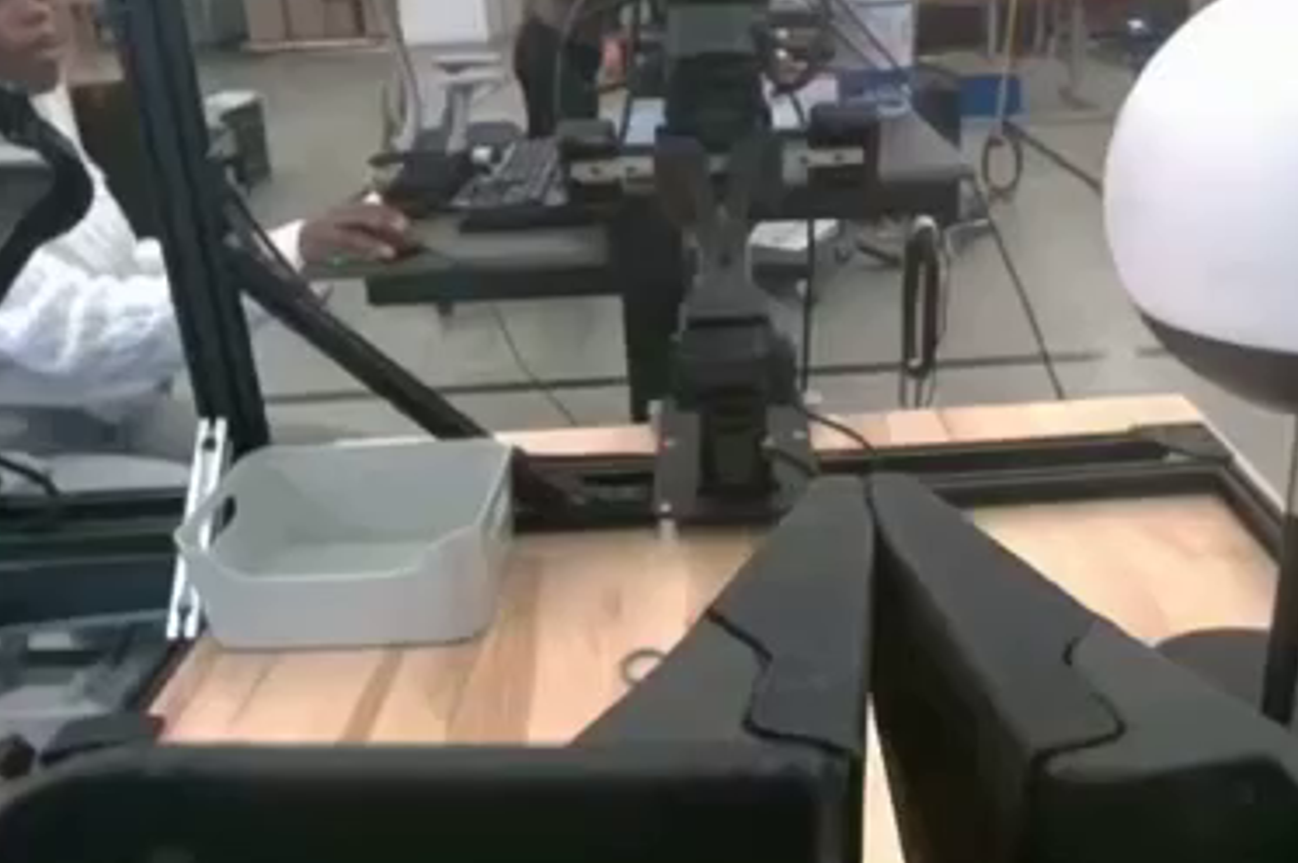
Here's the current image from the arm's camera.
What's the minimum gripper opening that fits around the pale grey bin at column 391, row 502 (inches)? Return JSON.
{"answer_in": 8.1}
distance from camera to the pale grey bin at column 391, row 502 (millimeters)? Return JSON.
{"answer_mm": 803}
